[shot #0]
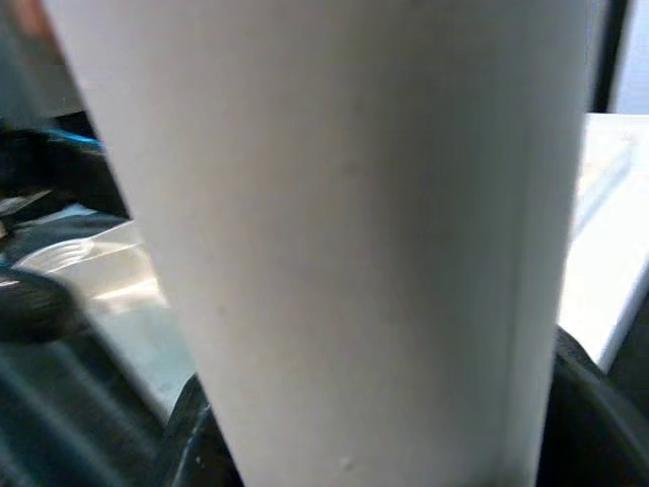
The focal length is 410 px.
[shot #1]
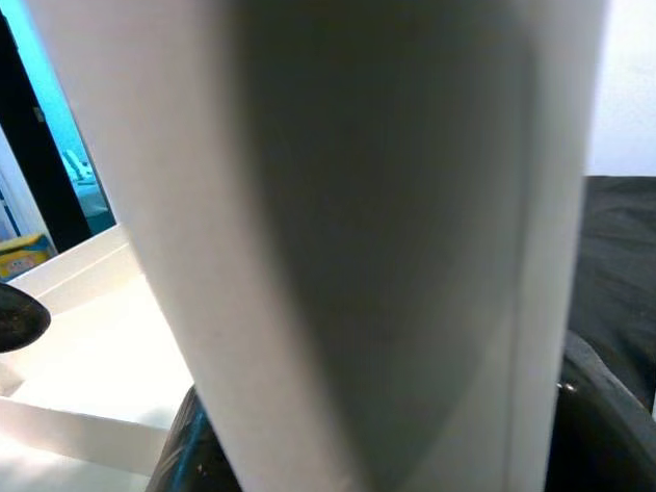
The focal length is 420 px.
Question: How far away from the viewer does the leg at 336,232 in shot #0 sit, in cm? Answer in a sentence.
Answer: It's about 4.2 cm away.

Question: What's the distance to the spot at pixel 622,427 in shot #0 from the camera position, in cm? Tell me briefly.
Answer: Around 5.7 cm.

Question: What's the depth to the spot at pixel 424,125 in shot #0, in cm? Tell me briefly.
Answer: Around 3.9 cm.

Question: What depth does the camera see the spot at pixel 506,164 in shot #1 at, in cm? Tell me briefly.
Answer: 7.1 cm, roughly.

